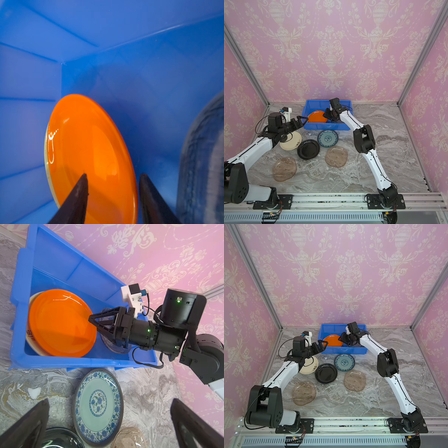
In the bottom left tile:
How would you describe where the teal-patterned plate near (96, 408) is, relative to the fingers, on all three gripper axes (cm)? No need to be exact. left: 3 centimetres, then down: 19 centimetres, then forward: 13 centimetres
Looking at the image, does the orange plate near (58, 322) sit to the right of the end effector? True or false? false
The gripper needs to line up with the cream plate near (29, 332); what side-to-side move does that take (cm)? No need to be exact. left: 14 centimetres
